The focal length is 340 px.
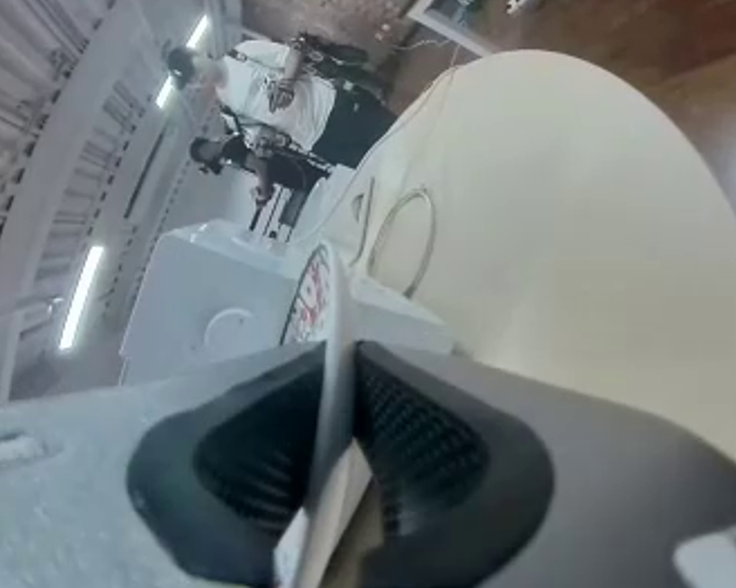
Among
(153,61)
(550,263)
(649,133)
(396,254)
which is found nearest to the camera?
(649,133)

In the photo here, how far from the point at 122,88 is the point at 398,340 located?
4068 millimetres

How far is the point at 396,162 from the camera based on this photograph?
22.41 inches

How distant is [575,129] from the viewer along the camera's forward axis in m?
0.217

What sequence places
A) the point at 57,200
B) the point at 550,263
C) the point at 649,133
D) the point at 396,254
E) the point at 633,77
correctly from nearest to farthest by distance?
the point at 649,133, the point at 550,263, the point at 396,254, the point at 633,77, the point at 57,200

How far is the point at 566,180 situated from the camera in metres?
0.222

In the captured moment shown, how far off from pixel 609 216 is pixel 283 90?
4.978 feet

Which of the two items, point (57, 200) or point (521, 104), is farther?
point (57, 200)

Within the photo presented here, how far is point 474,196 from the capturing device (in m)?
0.329

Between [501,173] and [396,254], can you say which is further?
[396,254]

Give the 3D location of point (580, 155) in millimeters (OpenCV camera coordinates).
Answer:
(157, -90, 212)

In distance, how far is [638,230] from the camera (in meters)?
0.167

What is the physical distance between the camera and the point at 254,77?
4.246ft

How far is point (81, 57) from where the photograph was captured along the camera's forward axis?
1736mm

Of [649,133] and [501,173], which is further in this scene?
[501,173]

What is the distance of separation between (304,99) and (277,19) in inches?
128.81

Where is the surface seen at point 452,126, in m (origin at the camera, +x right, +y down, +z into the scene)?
(0.116, -0.215, 0.405)

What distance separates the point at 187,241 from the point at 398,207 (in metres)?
0.351

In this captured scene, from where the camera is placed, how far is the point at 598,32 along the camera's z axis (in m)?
0.898

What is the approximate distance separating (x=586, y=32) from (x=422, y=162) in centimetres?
122.8

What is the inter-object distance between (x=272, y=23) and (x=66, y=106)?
2.943 m

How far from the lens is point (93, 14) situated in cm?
156.7

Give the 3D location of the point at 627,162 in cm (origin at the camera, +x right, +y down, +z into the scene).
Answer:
(16.6, -7.1, 17.6)
